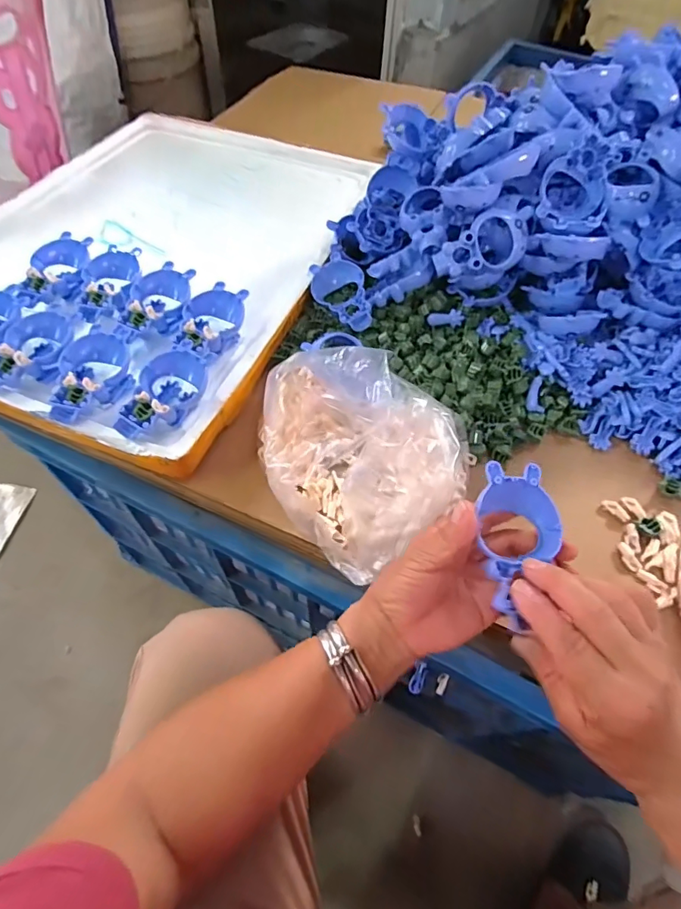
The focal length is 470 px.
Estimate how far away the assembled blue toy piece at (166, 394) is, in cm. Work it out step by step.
Edge pixels: (185, 350), (135, 439)
Physical span ≈ 9.2 cm
Apparent span = √((185 − 135)² + (439 − 350)²) = 102 px
Distance from the camera = focal length × physical span / apparent span = 470 × 9.2 / 102 = 42.4 cm
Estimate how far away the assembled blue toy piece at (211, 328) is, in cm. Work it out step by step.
Edge pixels: (224, 284), (200, 357)
Physical span ≈ 7.7 cm
Apparent span = √((224 − 200)² + (357 − 284)²) = 77 px
Distance from the camera = focal length × physical span / apparent span = 470 × 7.7 / 77 = 47.0 cm
